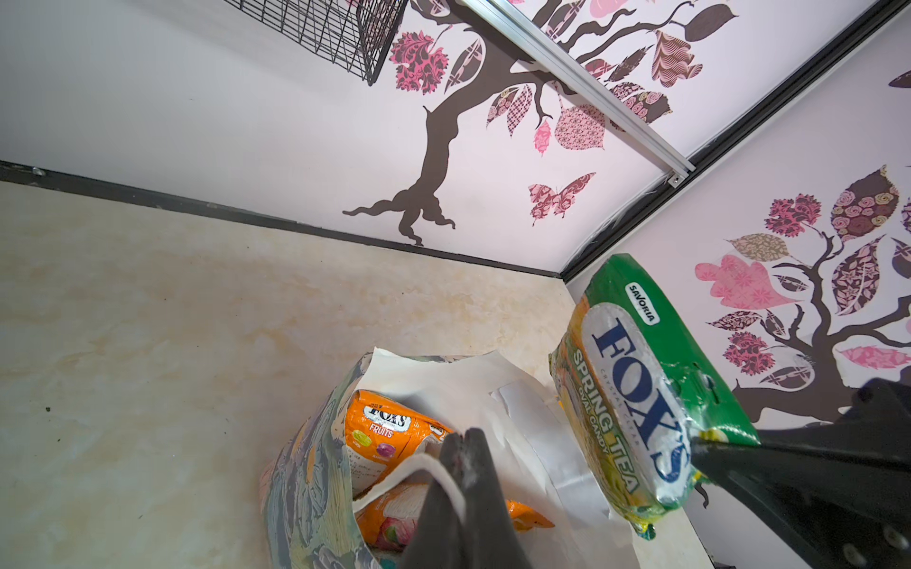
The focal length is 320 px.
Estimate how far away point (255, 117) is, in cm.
43.7
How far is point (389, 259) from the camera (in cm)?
63.3
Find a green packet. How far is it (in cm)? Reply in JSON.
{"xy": [646, 396], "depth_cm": 16.0}
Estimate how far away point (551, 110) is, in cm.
58.6
